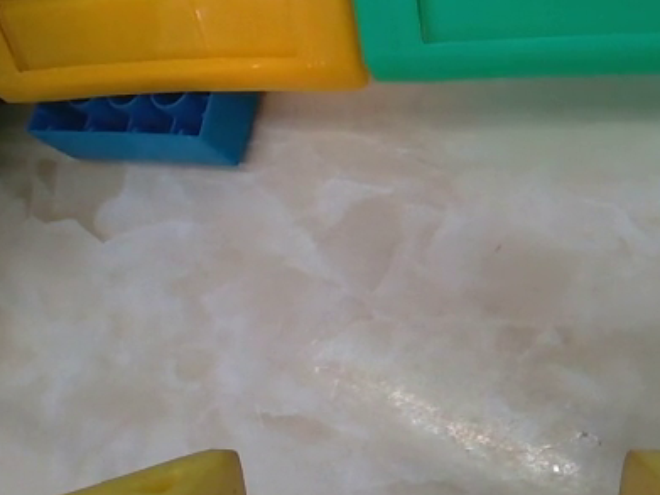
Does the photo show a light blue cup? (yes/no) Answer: no
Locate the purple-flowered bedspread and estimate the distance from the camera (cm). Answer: I can't find the purple-flowered bedspread in this picture.
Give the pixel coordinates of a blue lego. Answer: (144, 125)
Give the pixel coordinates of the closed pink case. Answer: I can't tell, because I don't see any closed pink case.
